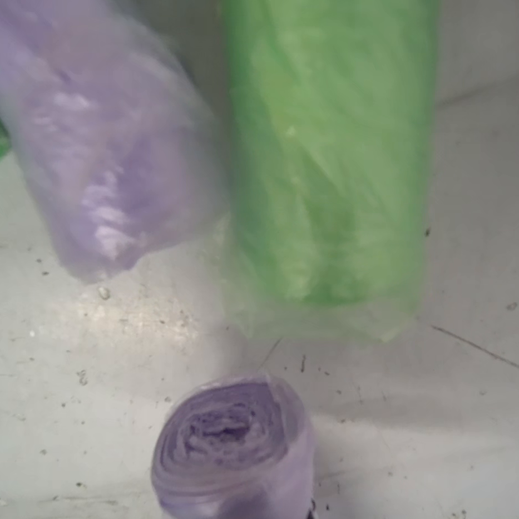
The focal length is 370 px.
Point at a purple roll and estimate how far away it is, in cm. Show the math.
Pixel: (89, 91)
Edges: (8, 131), (160, 39)
Apparent span = √((160 - 8)² + (131 - 39)²) = 178 px
Physical span ≈ 3.1 cm
Distance from the camera = focal length · physical span / apparent span = 370 · 3.1 / 178 = 6.4 cm
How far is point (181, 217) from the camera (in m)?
0.067
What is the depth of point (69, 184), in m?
0.065
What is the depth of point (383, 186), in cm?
6.2
